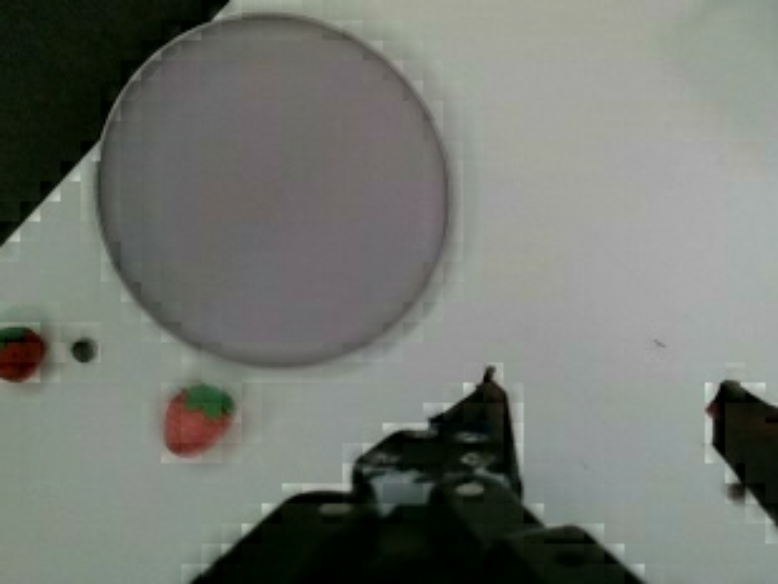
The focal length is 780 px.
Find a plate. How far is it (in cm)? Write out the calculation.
Location: (270, 187)
Opposite edges: (98, 215), (447, 165)
Apparent span = sqrt((447 - 98)^2 + (215 - 165)^2) = 353 px
Physical span ≈ 23.9 cm
Distance from the camera = focal length * physical span / apparent span = 780 * 23.9 / 353 = 52.8 cm
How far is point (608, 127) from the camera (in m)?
0.56
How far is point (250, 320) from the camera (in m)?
0.54
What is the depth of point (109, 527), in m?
0.54
